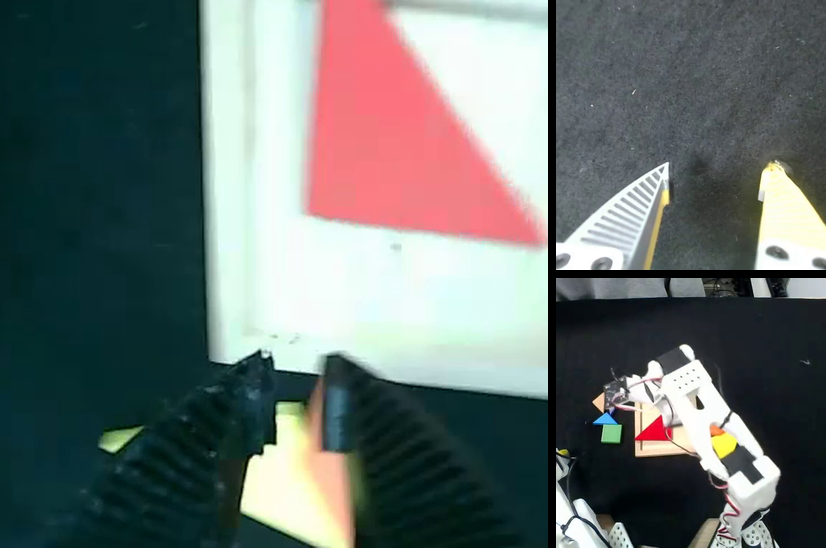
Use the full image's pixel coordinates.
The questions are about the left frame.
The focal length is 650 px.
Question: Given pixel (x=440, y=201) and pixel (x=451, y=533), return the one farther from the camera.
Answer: I think pixel (x=440, y=201).

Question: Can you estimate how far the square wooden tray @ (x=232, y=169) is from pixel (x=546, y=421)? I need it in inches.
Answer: My estimate is 5.4 in.

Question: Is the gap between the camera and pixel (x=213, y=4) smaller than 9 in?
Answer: Yes.

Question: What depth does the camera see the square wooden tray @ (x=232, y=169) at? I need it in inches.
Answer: About 7.3 in from the camera.

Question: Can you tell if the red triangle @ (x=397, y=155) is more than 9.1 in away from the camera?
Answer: No.

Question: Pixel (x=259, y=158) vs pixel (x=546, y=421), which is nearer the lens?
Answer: Pixel (x=259, y=158) is closer to the camera.

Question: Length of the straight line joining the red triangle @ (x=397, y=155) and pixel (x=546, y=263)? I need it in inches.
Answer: My estimate is 2.3 in.

